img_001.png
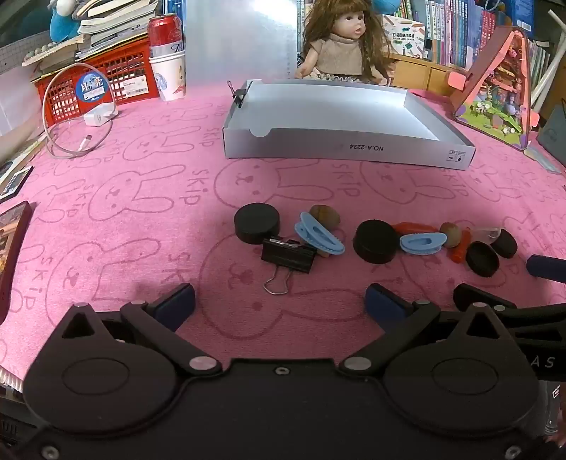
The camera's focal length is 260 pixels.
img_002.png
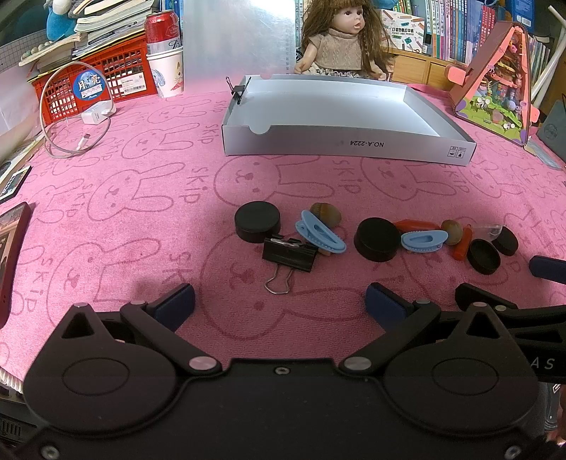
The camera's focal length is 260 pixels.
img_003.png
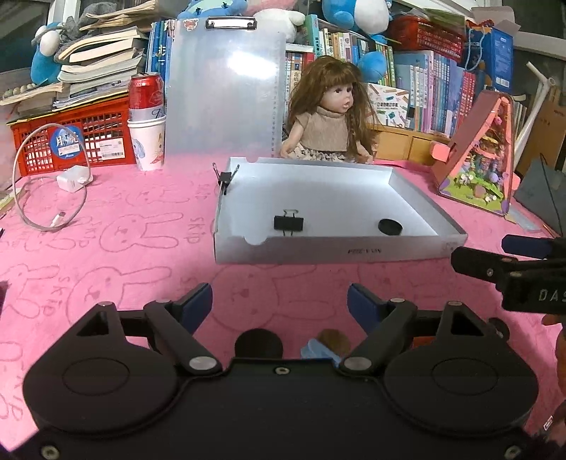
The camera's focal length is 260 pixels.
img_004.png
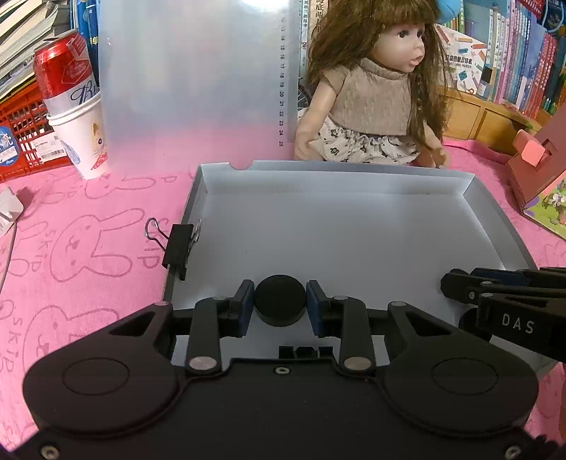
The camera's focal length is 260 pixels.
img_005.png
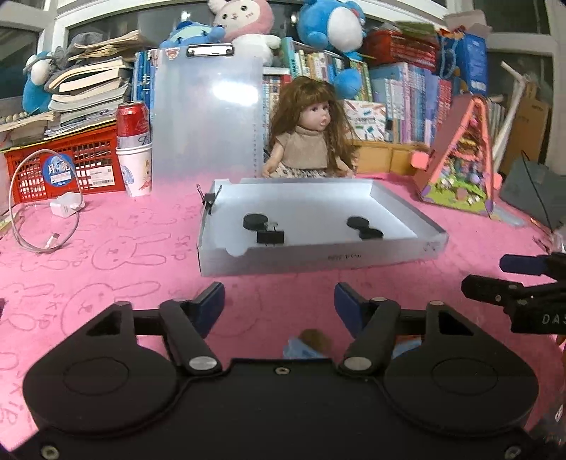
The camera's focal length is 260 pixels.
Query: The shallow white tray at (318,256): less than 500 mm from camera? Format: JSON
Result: {"estimate": true}
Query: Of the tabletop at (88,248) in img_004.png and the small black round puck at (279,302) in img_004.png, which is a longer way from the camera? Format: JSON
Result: {"estimate": "tabletop"}
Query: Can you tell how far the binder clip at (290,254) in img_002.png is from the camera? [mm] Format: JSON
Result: {"estimate_mm": 168}
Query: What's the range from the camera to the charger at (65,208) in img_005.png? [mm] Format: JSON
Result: {"estimate_mm": 361}
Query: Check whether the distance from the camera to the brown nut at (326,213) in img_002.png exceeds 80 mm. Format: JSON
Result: {"estimate": true}
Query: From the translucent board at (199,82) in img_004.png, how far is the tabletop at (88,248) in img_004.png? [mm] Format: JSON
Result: {"estimate_mm": 198}
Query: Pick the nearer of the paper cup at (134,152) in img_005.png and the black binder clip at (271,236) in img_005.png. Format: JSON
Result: {"estimate": "black binder clip"}
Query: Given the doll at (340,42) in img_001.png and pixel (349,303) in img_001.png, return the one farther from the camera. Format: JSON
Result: {"estimate": "doll at (340,42) in img_001.png"}
